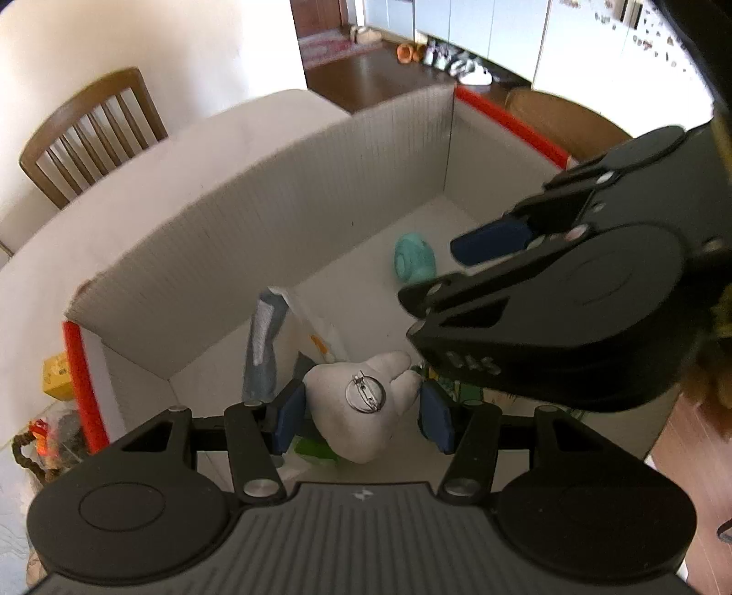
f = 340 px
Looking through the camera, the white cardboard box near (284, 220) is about 192 millimetres away.
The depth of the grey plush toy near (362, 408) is 132 millimetres.
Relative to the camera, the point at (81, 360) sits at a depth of 119 millimetres.
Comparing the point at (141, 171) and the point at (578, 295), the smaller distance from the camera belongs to the point at (578, 295).
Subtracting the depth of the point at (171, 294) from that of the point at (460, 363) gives -74 millimetres.
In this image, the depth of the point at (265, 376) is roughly 151 millimetres.
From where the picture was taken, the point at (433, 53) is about 1747 millimetres away.
